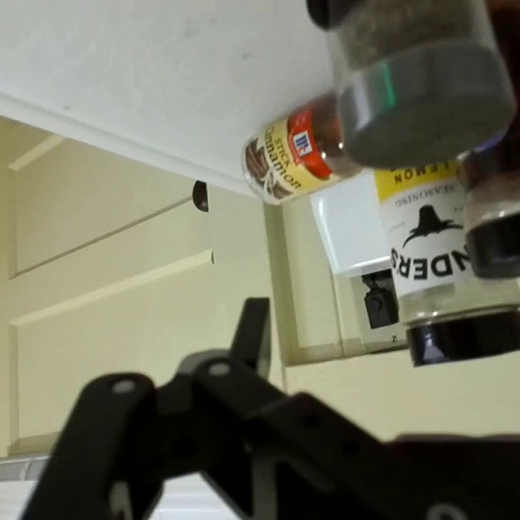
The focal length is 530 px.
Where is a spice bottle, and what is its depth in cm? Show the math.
Location: (296, 161)
Edges: (283, 119), (310, 192)
Size in pixels = sqrt((310 - 283)^2 + (192 - 119)^2) = 78 px
True size ≈ 4.2 cm
Depth = focal length * true size / size in pixels = 530 * 4.2 / 78 = 28.5 cm
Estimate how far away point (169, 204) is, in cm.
91.2
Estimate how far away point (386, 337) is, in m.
0.518
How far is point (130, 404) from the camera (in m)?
0.101
